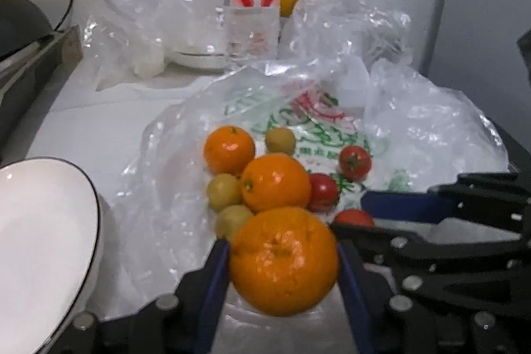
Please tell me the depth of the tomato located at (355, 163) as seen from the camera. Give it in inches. 8.7 in
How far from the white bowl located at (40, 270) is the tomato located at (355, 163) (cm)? 24.0 cm
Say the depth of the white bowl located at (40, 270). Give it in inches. 5.1 in
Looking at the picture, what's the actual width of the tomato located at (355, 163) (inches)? 1.1 in
